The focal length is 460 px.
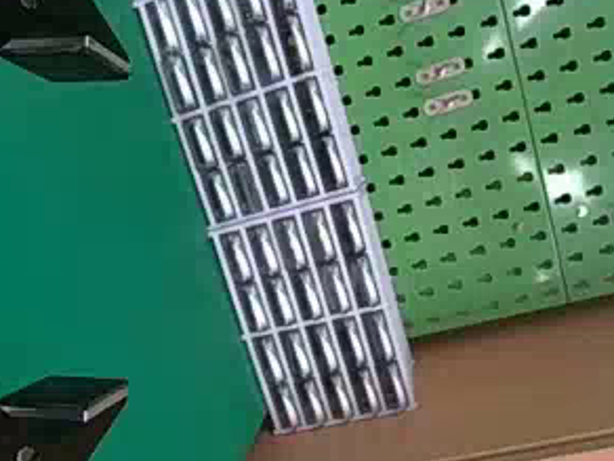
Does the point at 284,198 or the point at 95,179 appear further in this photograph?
the point at 284,198

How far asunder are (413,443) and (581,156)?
50.2 centimetres

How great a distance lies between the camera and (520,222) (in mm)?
721

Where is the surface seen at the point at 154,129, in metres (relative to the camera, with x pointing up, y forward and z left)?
(0.133, 0.610, 0.198)

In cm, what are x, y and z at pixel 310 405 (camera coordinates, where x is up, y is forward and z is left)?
(-26.5, 69.0, -0.6)

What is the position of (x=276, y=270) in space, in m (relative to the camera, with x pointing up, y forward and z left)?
(-0.057, 0.656, 0.042)

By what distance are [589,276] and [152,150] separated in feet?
2.28

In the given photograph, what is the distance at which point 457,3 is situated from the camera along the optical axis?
0.68m

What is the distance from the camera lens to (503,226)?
72.8 centimetres

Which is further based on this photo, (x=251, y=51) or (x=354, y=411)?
(x=354, y=411)

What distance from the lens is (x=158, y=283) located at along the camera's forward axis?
21.50 inches

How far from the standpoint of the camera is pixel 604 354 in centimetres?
61.8

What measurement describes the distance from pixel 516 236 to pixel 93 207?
616mm

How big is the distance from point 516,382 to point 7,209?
64.3 cm

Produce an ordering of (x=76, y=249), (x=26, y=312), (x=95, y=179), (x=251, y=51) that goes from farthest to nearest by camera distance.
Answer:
(x=251, y=51)
(x=95, y=179)
(x=76, y=249)
(x=26, y=312)

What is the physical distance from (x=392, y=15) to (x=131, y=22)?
0.38 m

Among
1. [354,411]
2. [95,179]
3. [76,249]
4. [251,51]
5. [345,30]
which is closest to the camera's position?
[76,249]

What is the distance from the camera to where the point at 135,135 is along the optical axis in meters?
0.57

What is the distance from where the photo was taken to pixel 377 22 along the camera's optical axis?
714mm

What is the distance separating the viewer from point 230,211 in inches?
25.87

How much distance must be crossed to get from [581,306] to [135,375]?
2.355 ft

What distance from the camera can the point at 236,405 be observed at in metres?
0.64

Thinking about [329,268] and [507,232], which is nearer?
[329,268]
